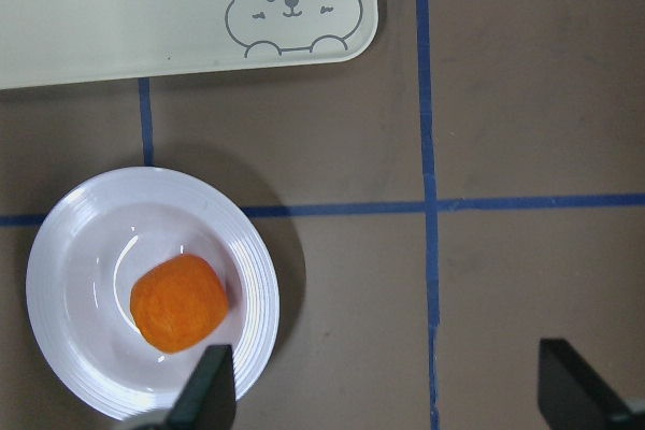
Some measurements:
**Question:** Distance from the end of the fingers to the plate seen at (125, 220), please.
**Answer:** roughly 13.4 inches

